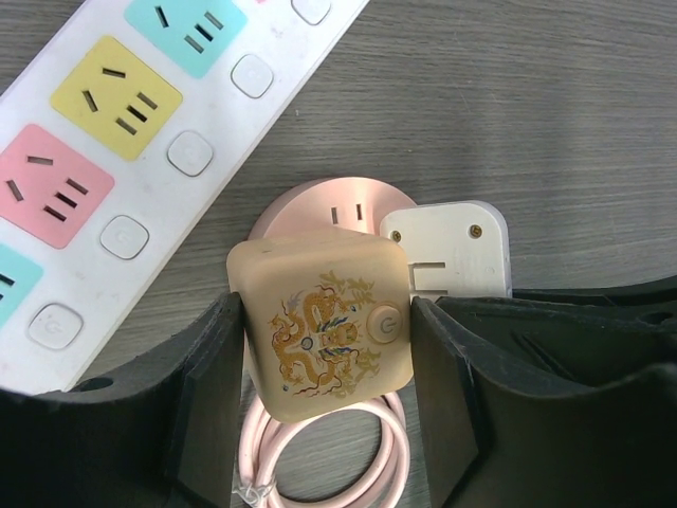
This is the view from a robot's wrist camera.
1. Coming at the white power strip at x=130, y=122 from the side opposite the beige cube adapter: is that the left or right in the camera image? Answer in JSON.
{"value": "left"}
2. Looking from the camera, where would a wedge on the beige cube adapter stop it from drifting sideways into the white power strip, right or left? Answer in JSON.
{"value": "left"}
3. Would it be wrong to say the white plug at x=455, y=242 is in the left half of the picture? Answer in JSON.
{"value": "yes"}
4. With scissors working up from the picture's bottom, which of the white power strip or the beige cube adapter do they reach first? Answer in JSON.
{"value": "the beige cube adapter"}
5. Does the white plug sit sideways between the socket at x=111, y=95 and the image's left edge? Answer in JSON.
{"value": "no"}
6. Dragging the socket to the left in the image: toward the centre or away from the centre? Answer in JSON.
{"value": "away from the centre"}
